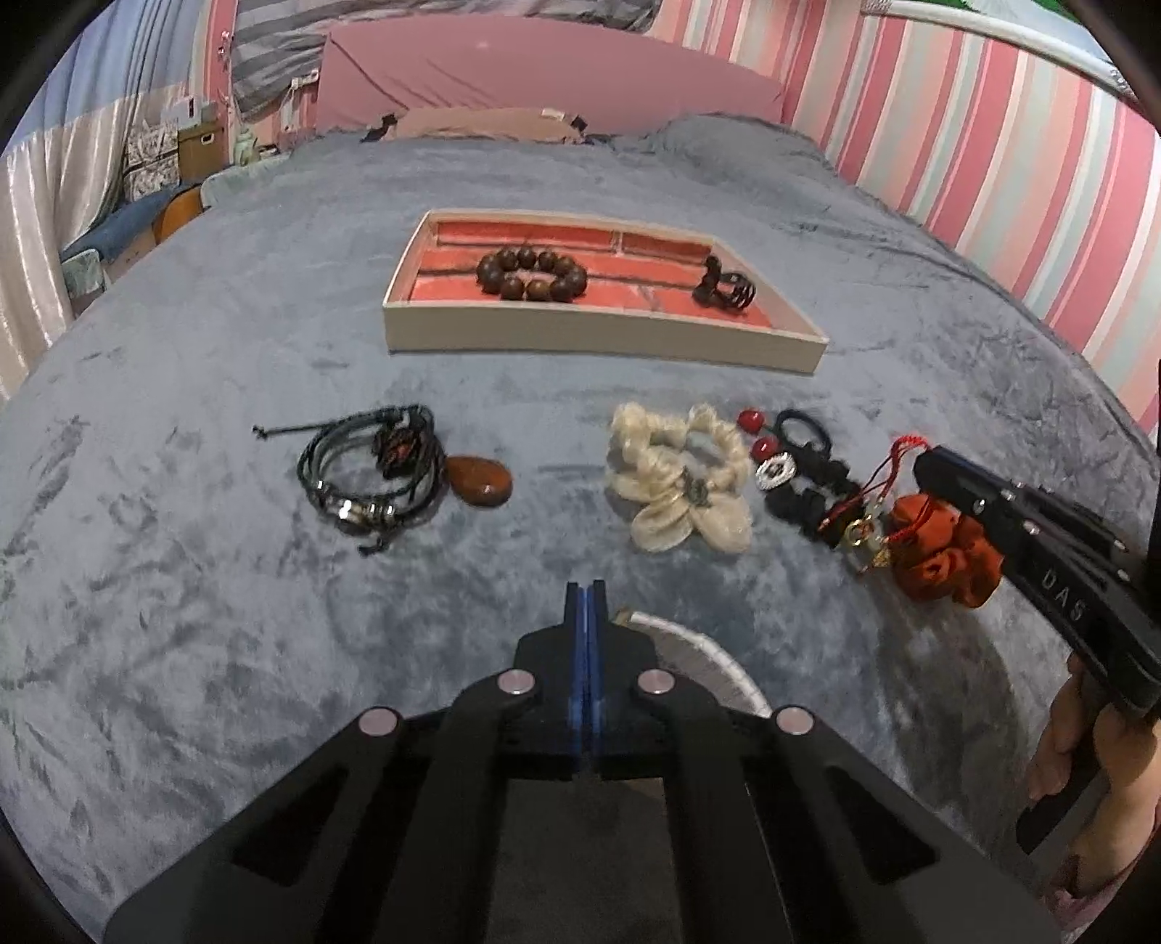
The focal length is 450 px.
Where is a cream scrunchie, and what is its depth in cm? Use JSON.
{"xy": [679, 486], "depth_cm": 18.7}
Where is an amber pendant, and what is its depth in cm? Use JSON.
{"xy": [478, 480], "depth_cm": 19.5}
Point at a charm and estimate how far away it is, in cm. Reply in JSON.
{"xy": [868, 530], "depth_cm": 20.6}
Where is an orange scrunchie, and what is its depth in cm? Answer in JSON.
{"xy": [942, 555], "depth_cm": 18.6}
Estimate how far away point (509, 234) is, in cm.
42.2
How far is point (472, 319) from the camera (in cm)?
25.3
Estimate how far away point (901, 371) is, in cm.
38.8
